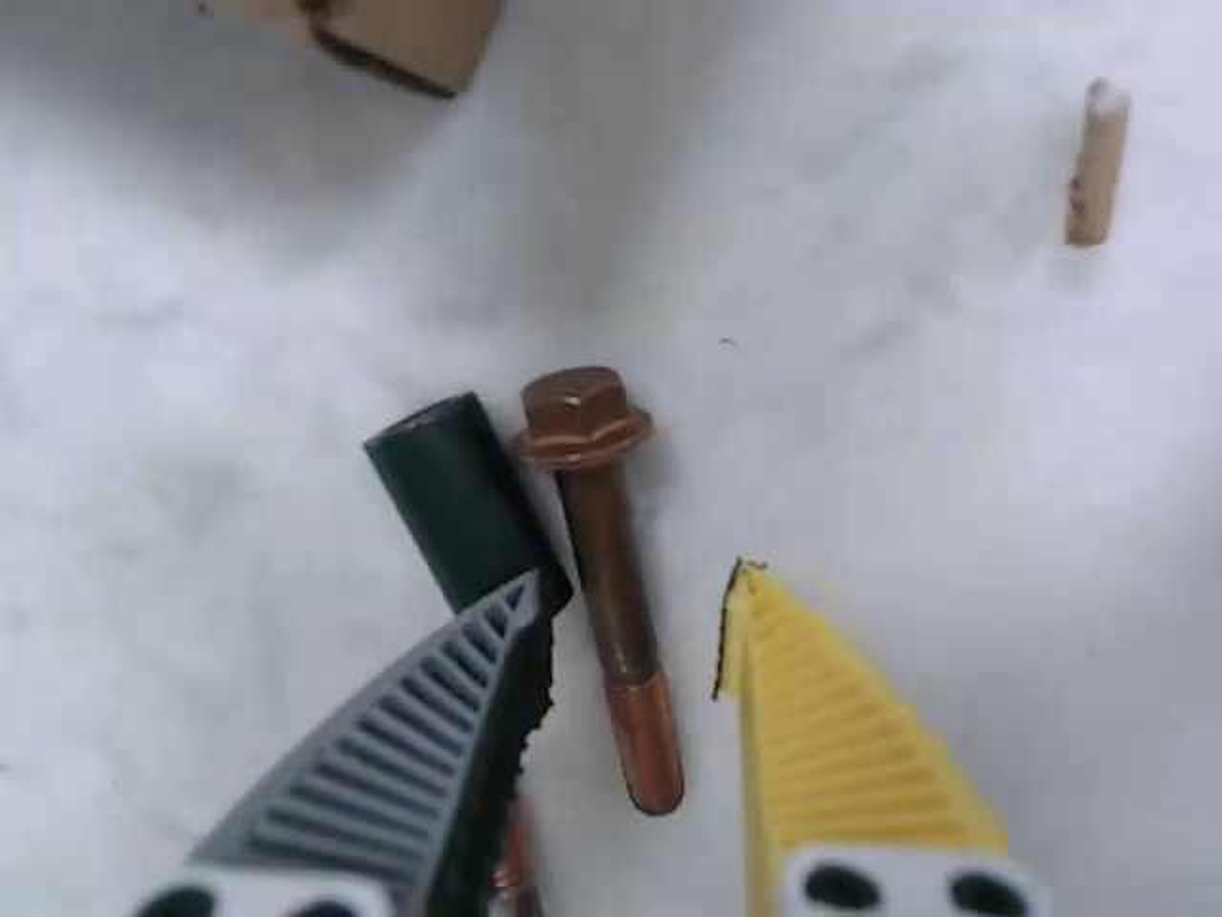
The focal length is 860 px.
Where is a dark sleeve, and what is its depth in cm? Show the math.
Location: (461, 501)
Endpoints: (416, 545), (525, 490)
Size in pixels = √((525 − 416)² + (545 − 490)²) = 122 px
True size ≈ 1.8 cm
Distance = focal length × true size ÷ size in pixels = 860 × 1.8 ÷ 122 = 12.7 cm
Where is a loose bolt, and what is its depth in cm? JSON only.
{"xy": [608, 575], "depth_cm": 13.3}
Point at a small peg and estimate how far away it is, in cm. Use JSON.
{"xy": [1093, 161], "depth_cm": 11.6}
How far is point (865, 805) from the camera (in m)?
0.086
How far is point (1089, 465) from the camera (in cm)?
13.0
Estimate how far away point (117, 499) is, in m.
0.143
